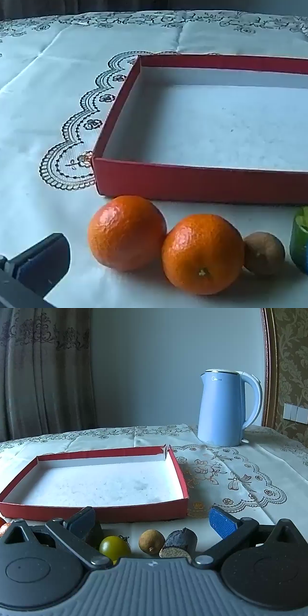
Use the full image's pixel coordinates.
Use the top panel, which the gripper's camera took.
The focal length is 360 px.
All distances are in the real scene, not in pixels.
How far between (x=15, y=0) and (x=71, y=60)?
44.4 cm

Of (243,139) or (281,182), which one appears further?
(243,139)

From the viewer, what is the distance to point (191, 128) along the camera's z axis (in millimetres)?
316

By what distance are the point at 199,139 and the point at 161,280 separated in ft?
0.456

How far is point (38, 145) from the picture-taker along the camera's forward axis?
0.312 meters

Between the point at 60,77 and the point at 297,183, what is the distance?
0.314 meters

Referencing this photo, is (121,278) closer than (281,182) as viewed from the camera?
Yes

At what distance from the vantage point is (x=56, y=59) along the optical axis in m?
0.476

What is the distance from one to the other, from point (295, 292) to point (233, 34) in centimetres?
44.0

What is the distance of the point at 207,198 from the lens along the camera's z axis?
240 millimetres

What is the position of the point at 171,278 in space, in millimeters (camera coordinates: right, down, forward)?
(8, 64, 178)

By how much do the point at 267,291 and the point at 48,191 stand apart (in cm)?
16.9

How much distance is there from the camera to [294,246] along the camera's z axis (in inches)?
7.46

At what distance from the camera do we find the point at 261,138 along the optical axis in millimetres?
298

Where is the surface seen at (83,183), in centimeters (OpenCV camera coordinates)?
(-5.4, 2.2, 26.9)

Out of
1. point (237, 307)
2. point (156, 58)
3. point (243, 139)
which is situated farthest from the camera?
point (156, 58)

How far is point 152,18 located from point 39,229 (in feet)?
1.564

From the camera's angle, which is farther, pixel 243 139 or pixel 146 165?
pixel 243 139

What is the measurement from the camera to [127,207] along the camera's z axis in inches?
7.38

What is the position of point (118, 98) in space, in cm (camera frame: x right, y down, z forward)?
(-3.1, -4.7, 30.7)

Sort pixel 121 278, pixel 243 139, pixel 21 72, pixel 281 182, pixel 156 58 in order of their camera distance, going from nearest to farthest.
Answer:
pixel 121 278
pixel 281 182
pixel 243 139
pixel 156 58
pixel 21 72

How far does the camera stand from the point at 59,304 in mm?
184

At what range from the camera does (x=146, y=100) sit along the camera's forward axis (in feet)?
1.181
